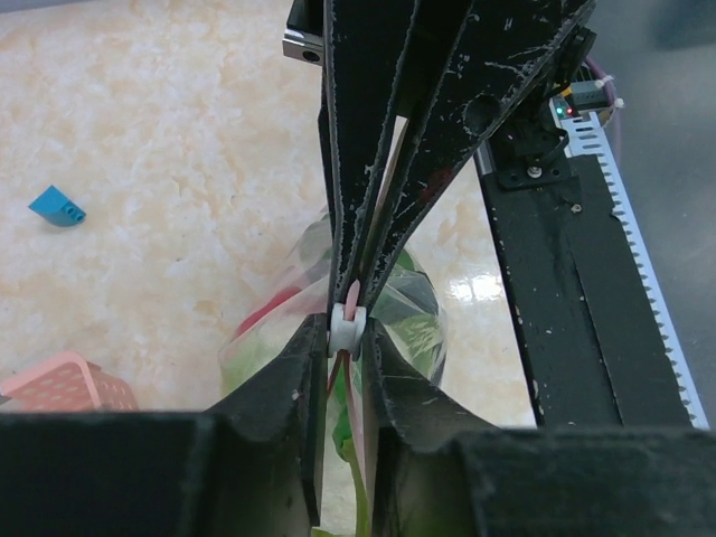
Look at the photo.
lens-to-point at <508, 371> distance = 41.9 centimeters
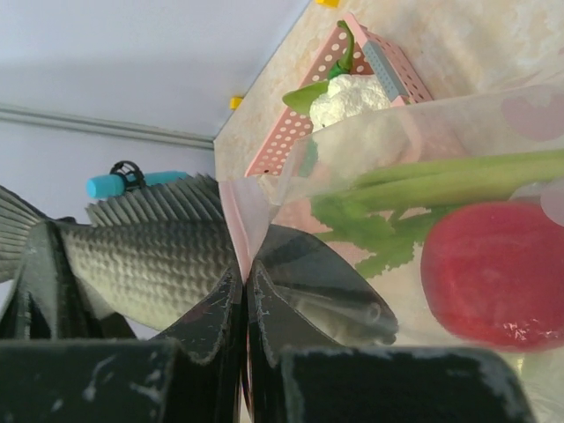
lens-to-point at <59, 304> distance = 16.1 centimeters
